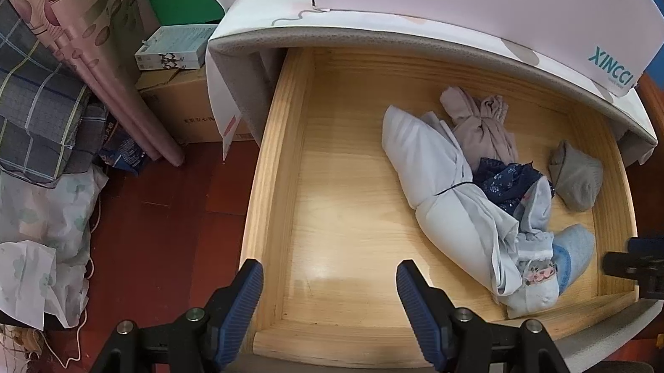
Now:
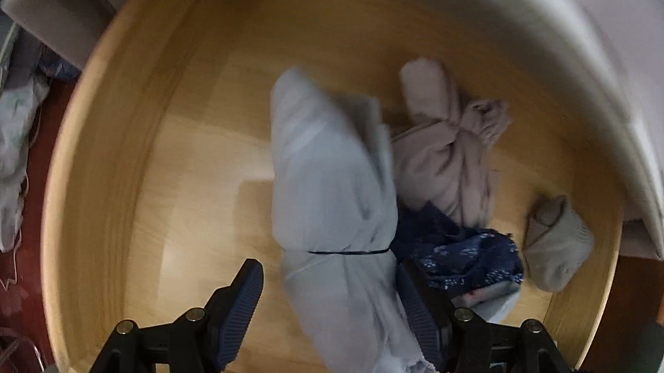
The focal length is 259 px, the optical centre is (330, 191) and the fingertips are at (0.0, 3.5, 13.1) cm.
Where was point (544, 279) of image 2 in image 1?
[576, 200]
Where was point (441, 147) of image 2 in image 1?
[476, 128]
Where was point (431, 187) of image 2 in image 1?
[479, 150]
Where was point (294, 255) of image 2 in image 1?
[426, 203]
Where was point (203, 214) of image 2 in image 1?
[349, 207]
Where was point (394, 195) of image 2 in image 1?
[463, 155]
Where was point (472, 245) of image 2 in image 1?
[512, 168]
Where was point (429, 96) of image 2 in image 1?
[460, 105]
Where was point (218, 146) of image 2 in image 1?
[347, 164]
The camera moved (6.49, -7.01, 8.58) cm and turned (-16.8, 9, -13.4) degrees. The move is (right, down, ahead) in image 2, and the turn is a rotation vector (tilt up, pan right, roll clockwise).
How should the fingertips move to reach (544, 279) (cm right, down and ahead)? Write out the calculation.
Same point in image 1: (576, 200)
Lens distortion: large, but it mostly cancels out here
Without the rotation = (576, 200) rotated by (16.8, -9, 13.4) degrees = (510, 173)
Parallax in y = 173 - 279 = -106 px
Pixels from centre = 173 - 191 = -18 px
Depth = (focal length · move down - pixels from centre · move ahead) / parallax = (259 · (-7.01) - (-18) · 8.58) / (-106) = (-1815.59 - (-154.44)) / (-106) = -1661.15 / (-106) = 15.7 cm
Right of the camera ≈ 18.6 cm
Down from the camera ≈ 7.6 cm
Offset = (right, down, depth) - fingertips = (18.6, 7.6, 15.7) - (0.0, 3.5, 13.1) = (18.6, 4.1, 2.6) cm
Is that point where the fingertips would close? no
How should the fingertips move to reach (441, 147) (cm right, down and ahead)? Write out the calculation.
Same point in image 1: (476, 128)
Lens distortion: large, but it mostly cancels out here
Without the rotation = (476, 128) rotated by (16.8, -9, 13.4) degrees = (457, 82)
Parallax in y = 82 - 147 = -65 px
Pixels from centre = 82 - 191 = -109 px
Depth = (focal length · move down - pixels from centre · move ahead) / parallax = (259 · (-7.01) - (-109) · 8.58) / (-65) = (-1815.59 - (-935.22)) / (-65) = -880.37 / (-65) = 13.5 cm
Right of the camera ≈ 6.3 cm
Down from the camera ≈ -2.5 cm
Offset = (right, down, depth) - fingertips = (6.3, -2.5, 13.5) - (0.0, 3.5, 13.1) = (6.3, -6.0, 0.4) cm
Is that point where the fingertips would close? no
